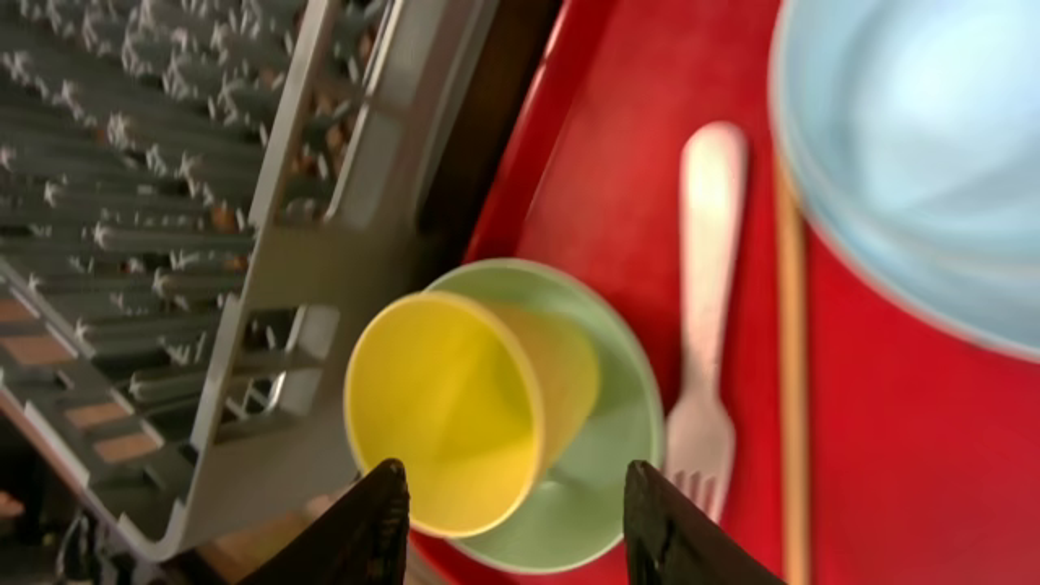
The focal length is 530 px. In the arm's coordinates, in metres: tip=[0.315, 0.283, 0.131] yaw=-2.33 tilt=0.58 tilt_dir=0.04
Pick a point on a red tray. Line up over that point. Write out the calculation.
Red tray: pixel (927, 403)
Going straight down, the gripper lands at: (645, 376)
Gap right in the image ≈ 0.090 m
Gap up in the image ≈ -0.007 m
Image right, in the arm's axes = (cos(yaw), sin(yaw)) = (cos(-2.33), sin(-2.33)) = (-0.688, -0.725)
Image up, in the arm's axes = (-sin(yaw), cos(yaw)) = (0.725, -0.688)
Move = gap right * image right + gap up * image up = 0.090 * (-0.688, -0.725) + (-0.007) * (0.725, -0.688) = (-0.067, -0.060) m
Target = tip + move = (0.315, 0.283) + (-0.067, -0.060) = (0.248, 0.223) m
Distance to move = sqrt((-0.067)^2 + (-0.060)^2) = 0.090 m
Already lined up (within 0.02 m)? 0.090 >= 0.02, so no
